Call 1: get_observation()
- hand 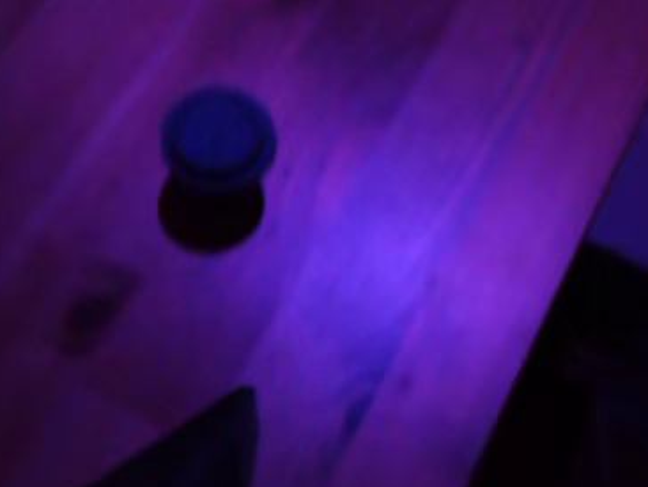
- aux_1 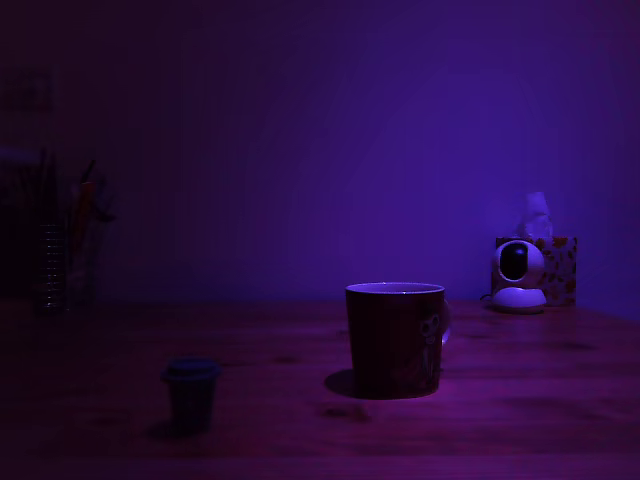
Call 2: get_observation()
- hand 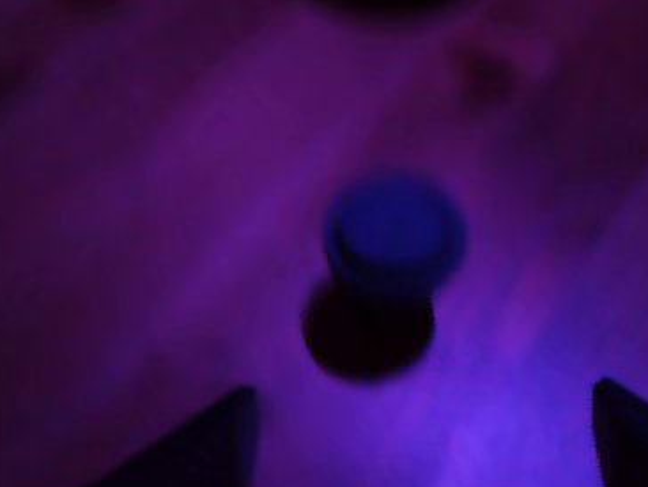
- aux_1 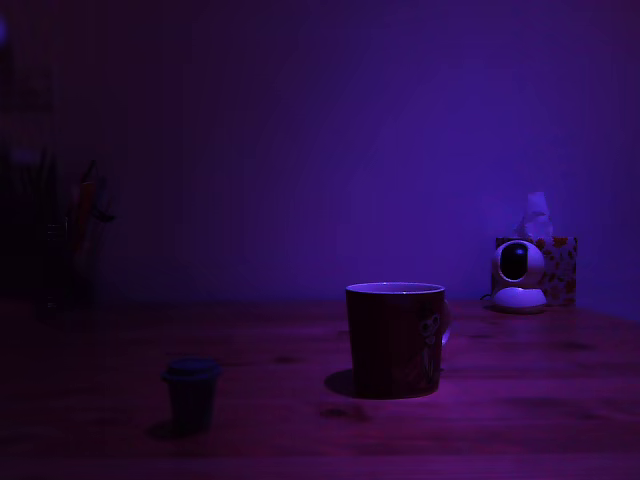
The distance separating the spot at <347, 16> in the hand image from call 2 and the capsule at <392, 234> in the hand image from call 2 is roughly 129 mm.
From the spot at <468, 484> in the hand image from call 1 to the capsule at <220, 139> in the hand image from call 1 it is 142 mm.
